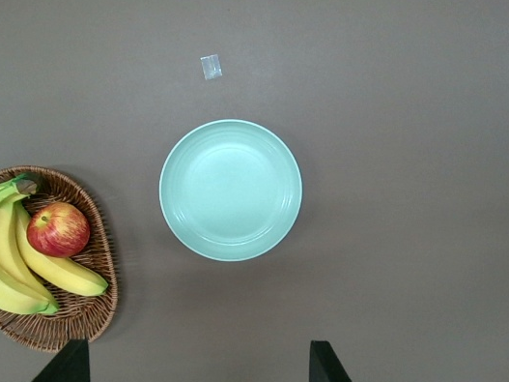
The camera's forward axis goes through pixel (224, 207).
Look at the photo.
[request] Write the position of the small pale scrap relative to the camera as x, y, z, in centimeters, using the axes x right, y down, z forward.
[reply] (-1.7, -19.0, 50.8)
